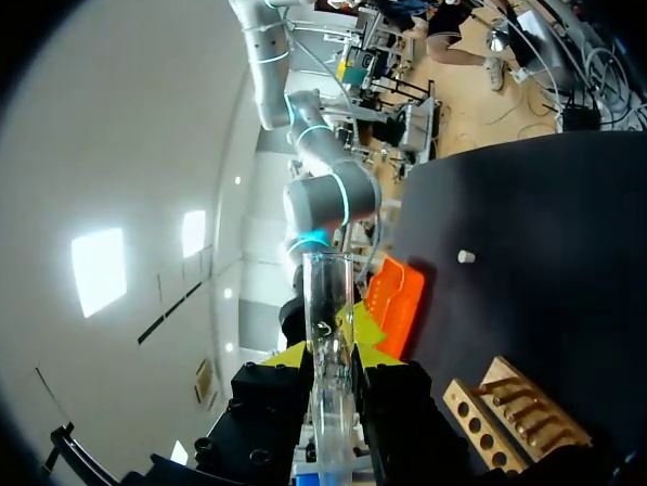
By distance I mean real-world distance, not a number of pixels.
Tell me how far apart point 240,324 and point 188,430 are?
3.437 m

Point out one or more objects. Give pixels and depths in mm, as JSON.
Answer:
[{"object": "test tube", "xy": [328, 356], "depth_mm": 100}]

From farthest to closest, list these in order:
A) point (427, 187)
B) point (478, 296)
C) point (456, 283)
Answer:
point (427, 187), point (456, 283), point (478, 296)

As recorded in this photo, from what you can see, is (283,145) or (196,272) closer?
(196,272)

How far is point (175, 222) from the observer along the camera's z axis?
2.351 metres

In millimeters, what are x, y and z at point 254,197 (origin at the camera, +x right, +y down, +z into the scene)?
(-1618, -1063, 5156)

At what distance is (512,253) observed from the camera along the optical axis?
258 mm

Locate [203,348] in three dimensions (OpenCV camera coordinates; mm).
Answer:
(-2146, 1828, 3358)

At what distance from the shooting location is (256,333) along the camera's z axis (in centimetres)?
567.8

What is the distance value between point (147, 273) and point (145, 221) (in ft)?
1.771

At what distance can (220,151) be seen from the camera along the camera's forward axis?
329.3cm

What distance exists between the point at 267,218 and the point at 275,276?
140.1cm

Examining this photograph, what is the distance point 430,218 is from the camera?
52.9 cm

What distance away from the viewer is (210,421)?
127.38 inches

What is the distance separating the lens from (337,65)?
431.6cm

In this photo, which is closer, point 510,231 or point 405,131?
point 510,231

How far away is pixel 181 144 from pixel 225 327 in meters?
3.785

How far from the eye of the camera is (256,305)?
5.567 m
